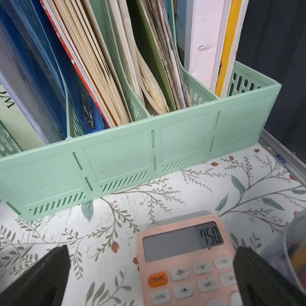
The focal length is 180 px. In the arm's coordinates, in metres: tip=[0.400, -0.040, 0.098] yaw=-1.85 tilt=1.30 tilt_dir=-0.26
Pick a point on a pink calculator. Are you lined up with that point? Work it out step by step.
Pink calculator: at (184, 263)
Spot straight below the gripper: (159, 297)
Gap right in the image: about 0.023 m
Gap up in the image: about 0.024 m
Image right, in the arm's axes = (cos(yaw), sin(yaw)) = (cos(-1.85), sin(-1.85)) = (-0.276, -0.961)
Image up, in the arm's axes = (-sin(yaw), cos(yaw)) = (0.961, -0.276)
Move = gap right * image right + gap up * image up = 0.023 * (-0.276, -0.961) + 0.024 * (0.961, -0.276) = (0.017, -0.029) m
Goal = tip + move = (0.400, -0.040) + (0.017, -0.029) = (0.417, -0.069) m
Distance to move = sqrt(0.017^2 + (-0.029)^2) = 0.034 m
Lined up (within 0.02 m)? 0.034 >= 0.02, so no
